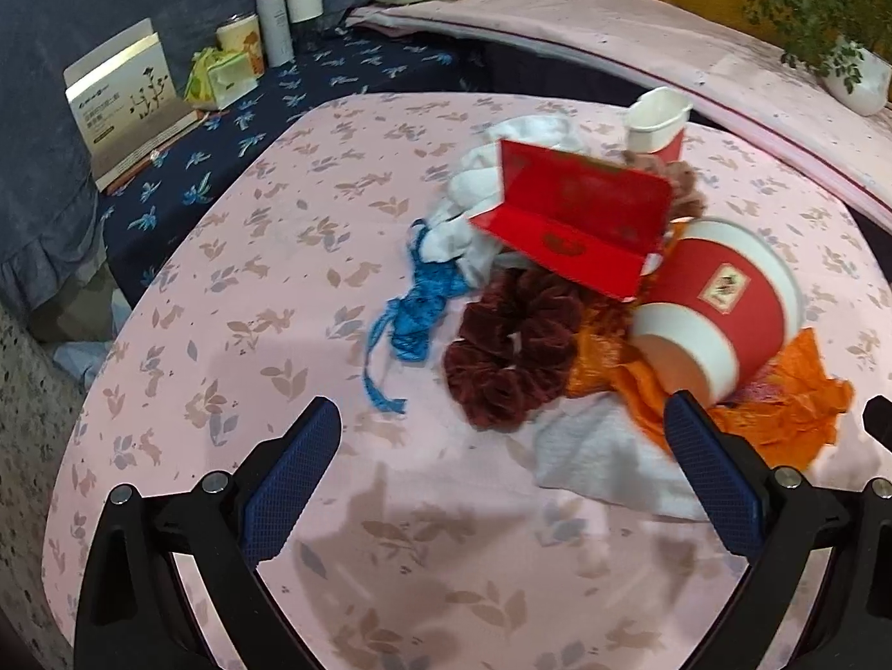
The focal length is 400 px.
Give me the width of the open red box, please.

Approx. 5.7 cm

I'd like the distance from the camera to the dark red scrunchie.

Approx. 18.8 cm

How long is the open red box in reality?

Approx. 9.2 cm

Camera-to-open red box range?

Approx. 21.2 cm

